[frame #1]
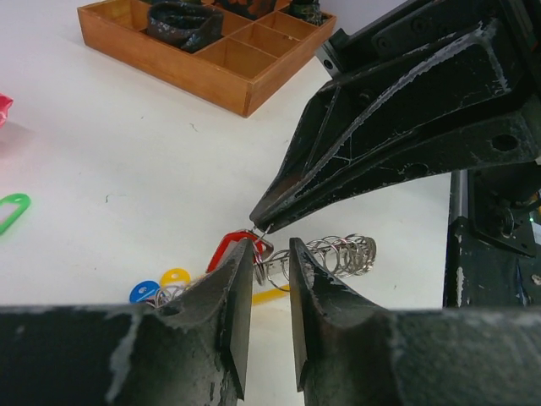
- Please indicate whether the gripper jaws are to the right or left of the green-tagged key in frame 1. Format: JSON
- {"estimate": "right"}
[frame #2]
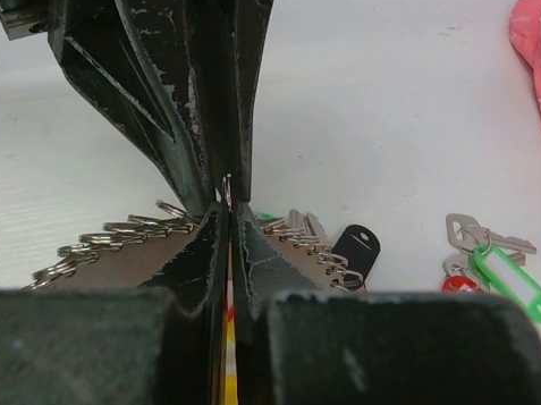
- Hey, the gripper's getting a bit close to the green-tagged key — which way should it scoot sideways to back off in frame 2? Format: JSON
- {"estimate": "left"}
